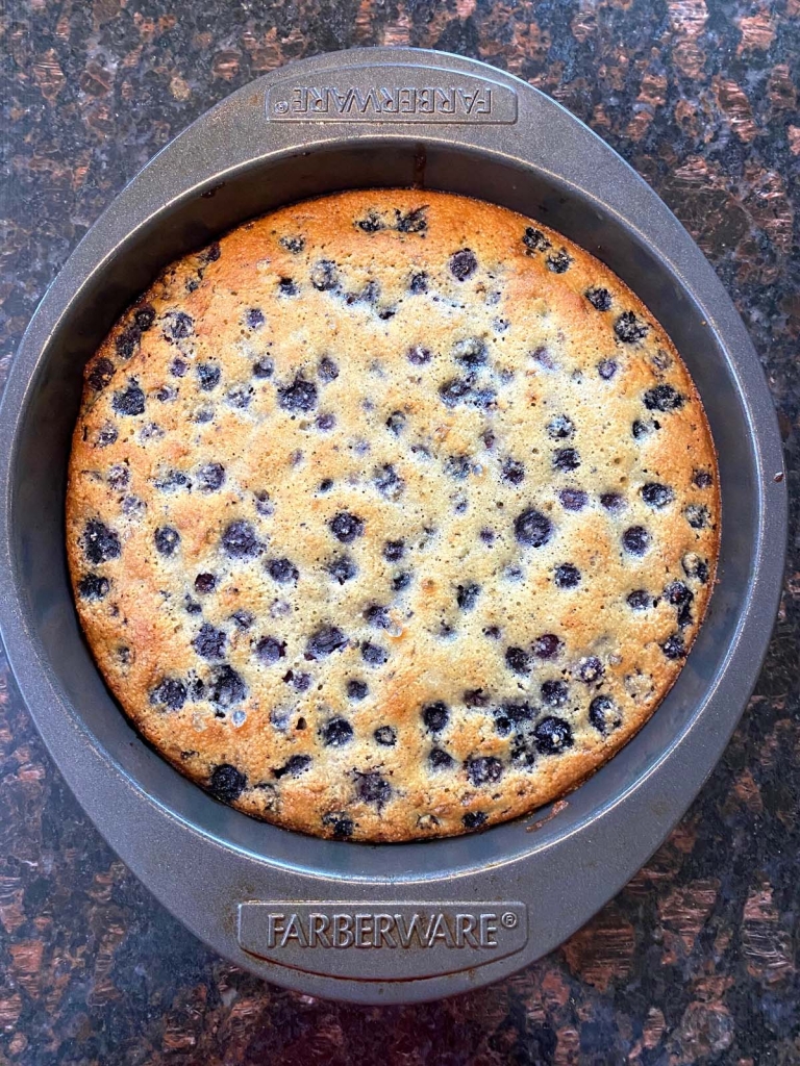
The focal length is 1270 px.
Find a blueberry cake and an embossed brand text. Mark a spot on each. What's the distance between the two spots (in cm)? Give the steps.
Blueberry cake: pixel (392, 515), depth ≈ 42.6 cm
Embossed brand text: pixel (383, 930), depth ≈ 40.3 cm
Difference across the image ≈ 13.3 cm
Depth difference = 42.6 − 40.3 = 2.3 cm
Distance = √(difference across the image² + depth difference²) = √(13.3² + 2.3²) = 13.5 cm
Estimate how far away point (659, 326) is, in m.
0.43
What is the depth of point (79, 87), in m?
0.46
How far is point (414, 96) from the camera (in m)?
0.41
